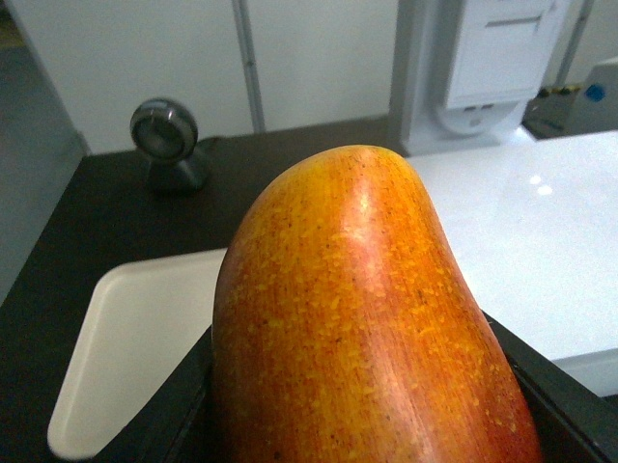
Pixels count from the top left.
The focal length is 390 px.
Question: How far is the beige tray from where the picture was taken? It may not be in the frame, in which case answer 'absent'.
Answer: 15.5 inches.

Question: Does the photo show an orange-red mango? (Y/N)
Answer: Y.

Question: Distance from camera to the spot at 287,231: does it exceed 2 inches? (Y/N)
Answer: Y.

